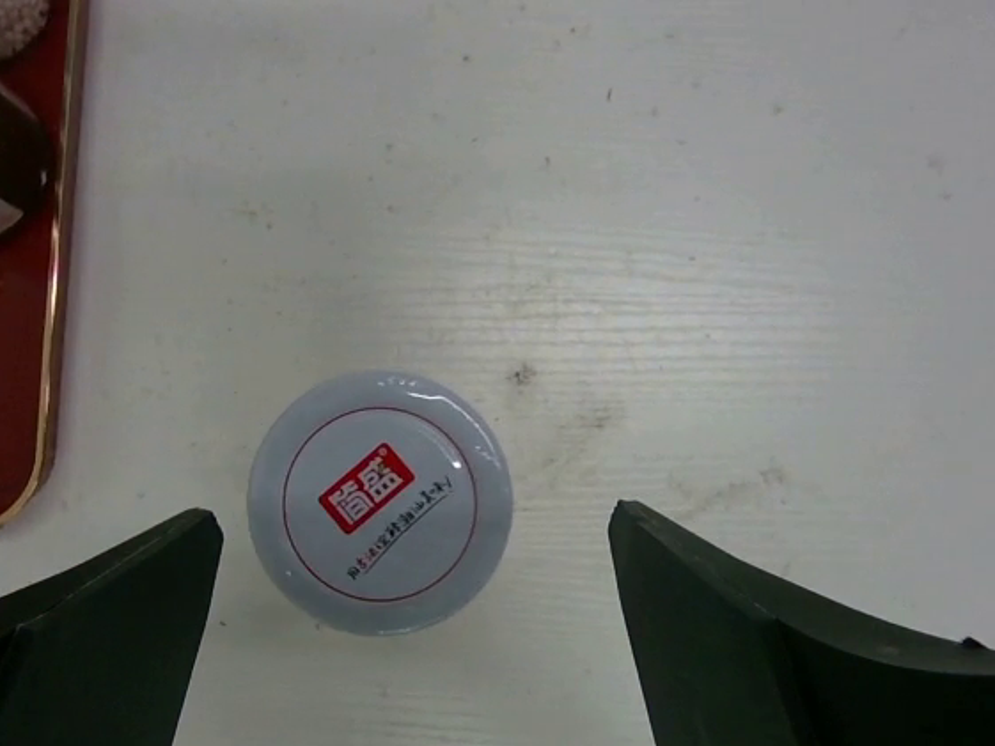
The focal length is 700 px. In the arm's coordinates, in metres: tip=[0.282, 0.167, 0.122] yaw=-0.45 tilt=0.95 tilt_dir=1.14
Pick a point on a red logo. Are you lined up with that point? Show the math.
Red logo: pixel (380, 477)
Where the gripper would land if it went straight down: (415, 519)
Error right in the picture ~ -0.008 m
Error up in the picture ~ 0.010 m
Picture right, in the arm's axes = (cos(yaw), sin(yaw)) = (cos(-0.45), sin(-0.45)) = (0.900, -0.435)
Picture up, in the arm's axes = (-sin(yaw), cos(yaw)) = (0.435, 0.900)
Move = error right * picture right + error up * picture up = -0.008 * (0.900, -0.435) + 0.010 * (0.435, 0.900) = (-0.003, 0.012) m
Target = tip + move = (0.282, 0.167) + (-0.003, 0.012) = (0.279, 0.179) m
Length of the move = sqrt((-0.003)**2 + 0.012**2) = 0.012 m
Lined up (within 0.02 m)? 0.012 < 0.02, so yes
